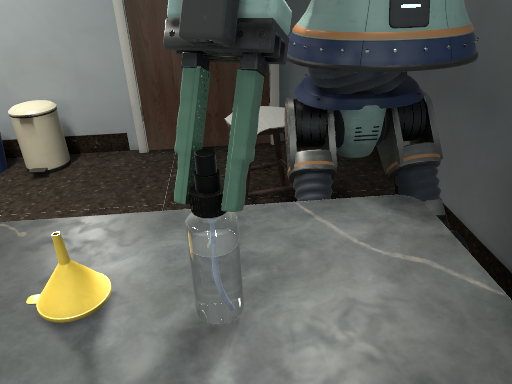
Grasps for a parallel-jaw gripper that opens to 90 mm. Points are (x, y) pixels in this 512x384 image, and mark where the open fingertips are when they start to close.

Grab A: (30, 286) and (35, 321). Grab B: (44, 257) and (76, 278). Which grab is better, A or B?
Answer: B

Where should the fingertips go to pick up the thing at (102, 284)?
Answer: [[34, 273], [95, 258]]

